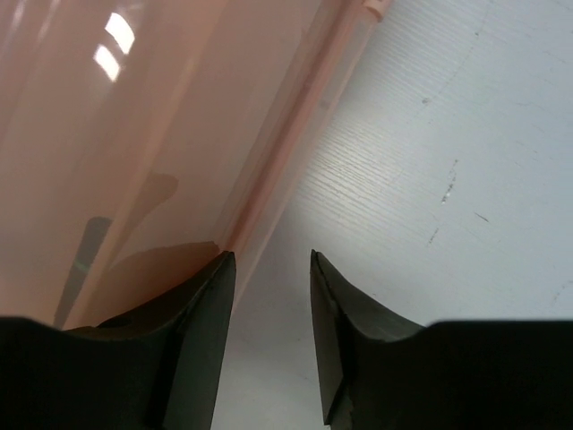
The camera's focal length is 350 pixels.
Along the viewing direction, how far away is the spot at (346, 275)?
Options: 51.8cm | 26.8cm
26.8cm
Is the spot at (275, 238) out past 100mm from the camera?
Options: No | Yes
Yes
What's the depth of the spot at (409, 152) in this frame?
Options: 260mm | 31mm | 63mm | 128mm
260mm
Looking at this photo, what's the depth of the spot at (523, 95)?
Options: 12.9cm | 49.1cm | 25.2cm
25.2cm
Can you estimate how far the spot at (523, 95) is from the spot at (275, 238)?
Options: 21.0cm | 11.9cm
21.0cm
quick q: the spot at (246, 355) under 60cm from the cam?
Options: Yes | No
Yes
